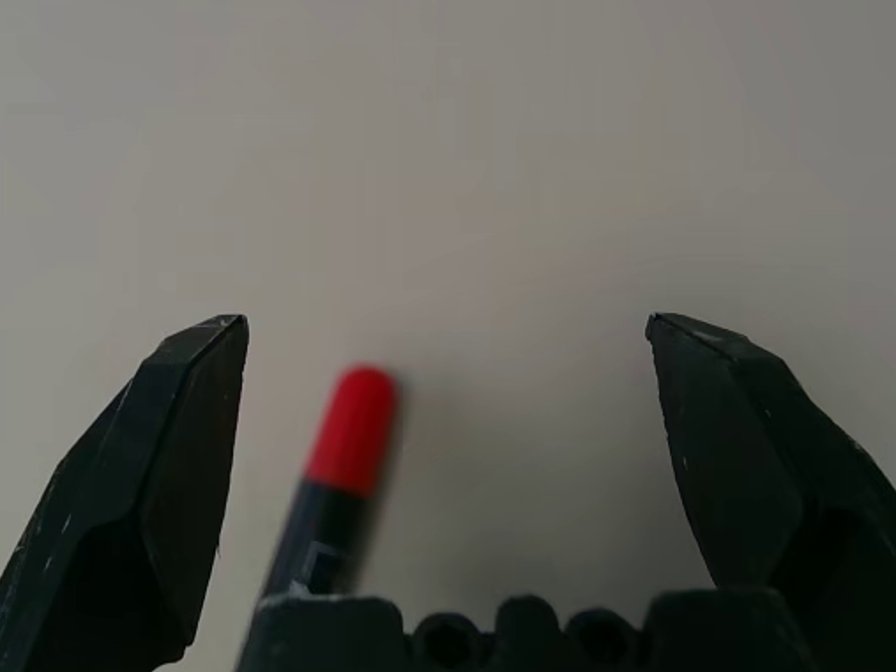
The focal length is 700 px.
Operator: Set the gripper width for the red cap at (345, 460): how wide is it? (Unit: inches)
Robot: 0.7 inches.
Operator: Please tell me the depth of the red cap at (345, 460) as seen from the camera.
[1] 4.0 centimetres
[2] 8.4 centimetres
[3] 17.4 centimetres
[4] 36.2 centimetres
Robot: 3
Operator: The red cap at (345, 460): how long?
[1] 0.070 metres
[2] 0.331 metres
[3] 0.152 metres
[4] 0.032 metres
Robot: 4
